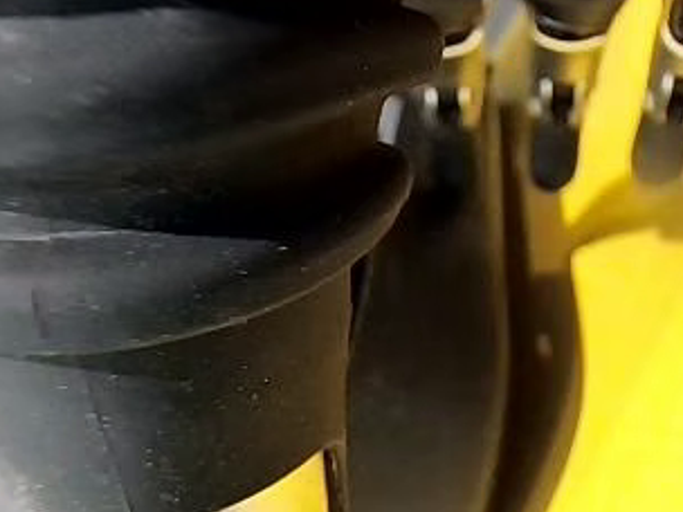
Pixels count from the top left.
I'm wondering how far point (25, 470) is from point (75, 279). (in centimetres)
2 centimetres
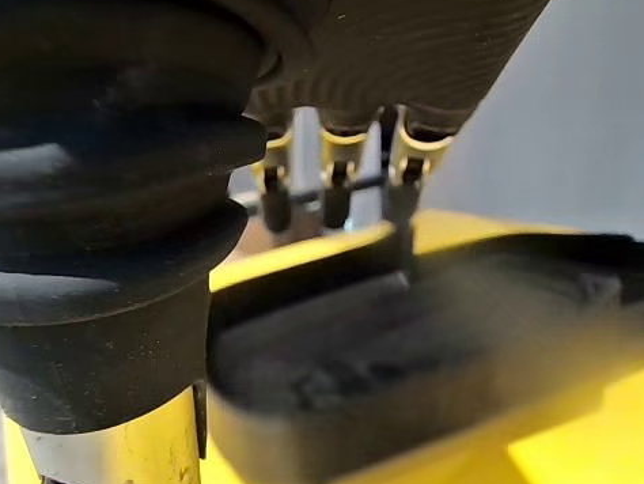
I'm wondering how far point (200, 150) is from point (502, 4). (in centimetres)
5 centimetres
